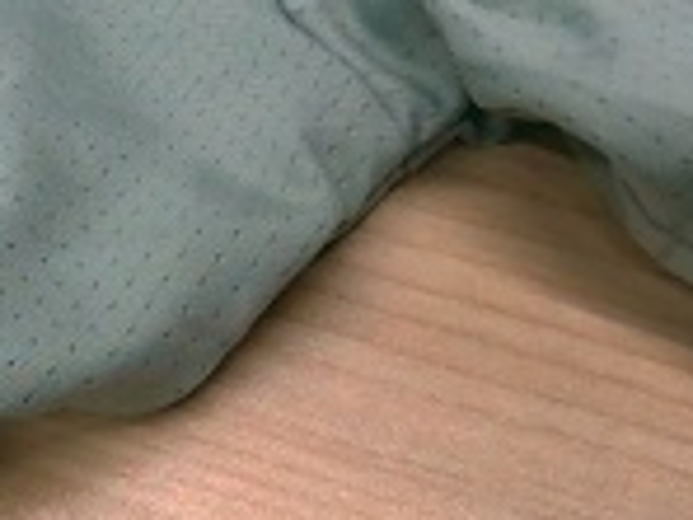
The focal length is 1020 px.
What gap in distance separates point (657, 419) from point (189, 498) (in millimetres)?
50

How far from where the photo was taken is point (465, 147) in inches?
5.01

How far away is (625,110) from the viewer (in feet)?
0.338

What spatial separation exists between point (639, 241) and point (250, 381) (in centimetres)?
4.4

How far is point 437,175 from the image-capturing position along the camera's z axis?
0.125 meters

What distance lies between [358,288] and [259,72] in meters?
0.029

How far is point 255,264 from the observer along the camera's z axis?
0.107 m

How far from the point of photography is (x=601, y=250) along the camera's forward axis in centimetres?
12.0

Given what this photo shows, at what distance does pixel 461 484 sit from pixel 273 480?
19 millimetres

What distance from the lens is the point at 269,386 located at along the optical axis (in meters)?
0.109

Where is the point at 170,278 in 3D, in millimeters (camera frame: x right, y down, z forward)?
(-18, 2, 104)

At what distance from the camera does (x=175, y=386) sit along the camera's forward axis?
10.5cm

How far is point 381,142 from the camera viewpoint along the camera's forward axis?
118mm

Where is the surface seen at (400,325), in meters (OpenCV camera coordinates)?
(0.006, 0.007, 0.114)

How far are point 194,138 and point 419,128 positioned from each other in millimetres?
26

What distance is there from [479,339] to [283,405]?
2.3cm

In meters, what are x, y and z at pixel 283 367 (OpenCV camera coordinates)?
(-0.007, 0.012, 0.110)

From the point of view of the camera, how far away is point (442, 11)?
0.378ft
